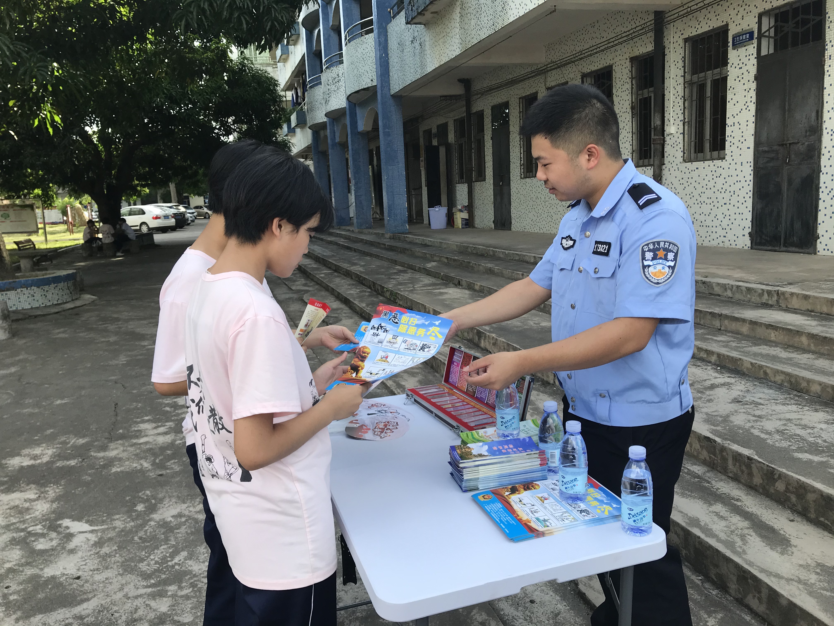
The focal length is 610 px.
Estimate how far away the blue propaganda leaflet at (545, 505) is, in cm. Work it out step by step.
Edge pixels: (492, 518), (615, 495)
Physical span: about 32.6 cm
Span in pixels = sqrt((615 - 492)^2 + (518 - 495)^2) = 125 px
Distance from the camera = focal length * physical span / span in pixels = 610 * 32.6 / 125 = 159.1 cm
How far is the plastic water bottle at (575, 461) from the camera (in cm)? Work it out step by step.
Edge pixels: (573, 420), (573, 502)
Physical span: about 21.7 cm
Span in pixels = 502 - 420 = 82 px
Distance from the camera = focal length * physical span / span in pixels = 610 * 21.7 / 82 = 161.4 cm
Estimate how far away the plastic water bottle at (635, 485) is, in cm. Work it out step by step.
Edge pixels: (638, 445), (636, 535)
Physical span: about 22.0 cm
Span in pixels = sqrt((638 - 636)^2 + (535 - 445)^2) = 90 px
Distance from the camera = focal length * physical span / span in pixels = 610 * 22.0 / 90 = 149.1 cm
